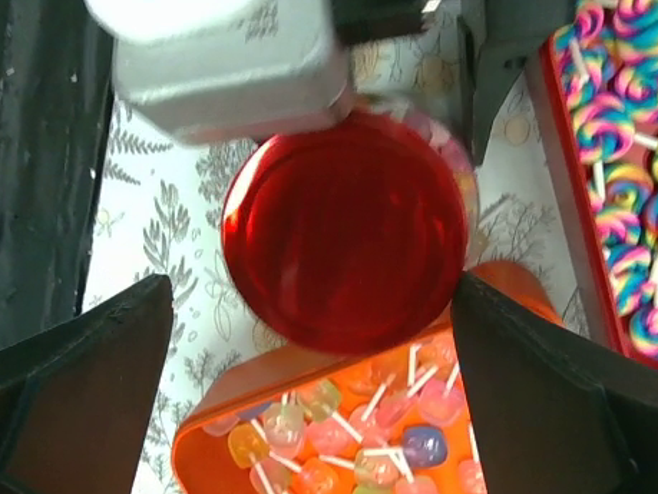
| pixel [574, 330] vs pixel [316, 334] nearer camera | pixel [316, 334] |
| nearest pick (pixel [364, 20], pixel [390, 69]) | pixel [364, 20] |
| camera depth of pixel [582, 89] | 22.5 centimeters |
